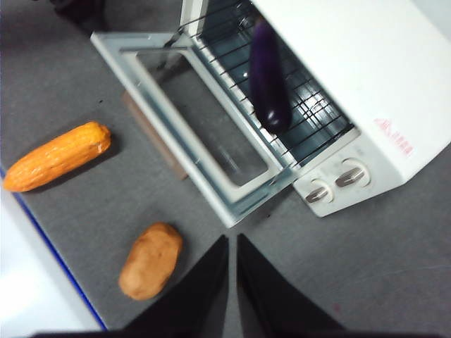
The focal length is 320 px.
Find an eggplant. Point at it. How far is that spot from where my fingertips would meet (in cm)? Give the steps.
Where the fingertips would meet: at (233, 244), depth ≈ 12.3 cm
Eggplant: at (270, 98), depth ≈ 42.0 cm
Ahead = object depth - fingertip depth = 42.0 - 12.3 = 29.7 cm
Right of the fingertips ≈ 5.1 cm
Down from the fingertips ≈ -12.1 cm
Total distance = √(ahead² + right² + down²) = √(29.7² + 5.1² + (-12.1)²) = 32.5 cm
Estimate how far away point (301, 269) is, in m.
0.463
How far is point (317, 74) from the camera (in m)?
0.324
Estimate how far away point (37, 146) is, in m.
0.429
